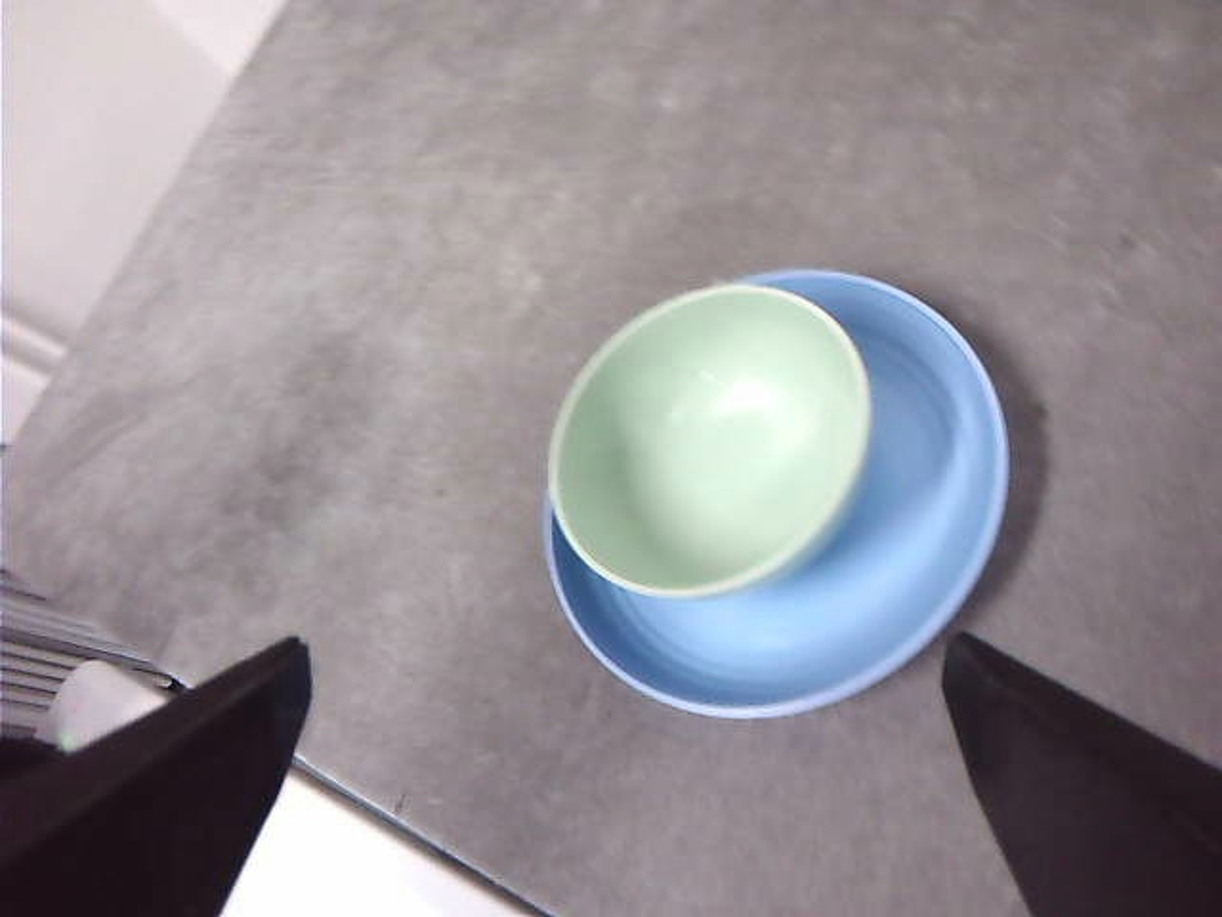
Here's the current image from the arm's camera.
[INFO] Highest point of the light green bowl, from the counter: 56 millimetres.
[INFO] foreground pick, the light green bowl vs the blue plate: The blue plate.
